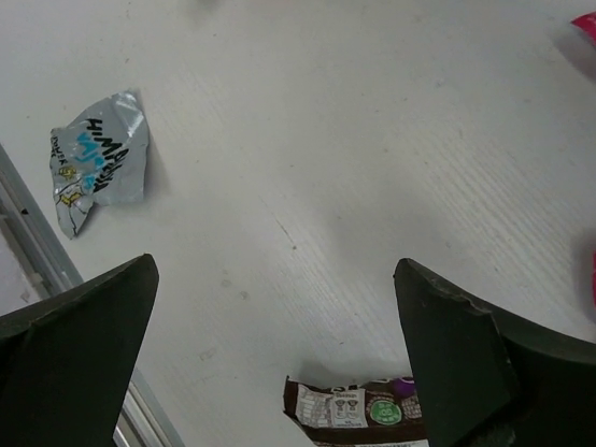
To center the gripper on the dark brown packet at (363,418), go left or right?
right
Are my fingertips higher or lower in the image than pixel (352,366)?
higher
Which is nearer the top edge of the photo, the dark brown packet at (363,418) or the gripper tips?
the gripper tips
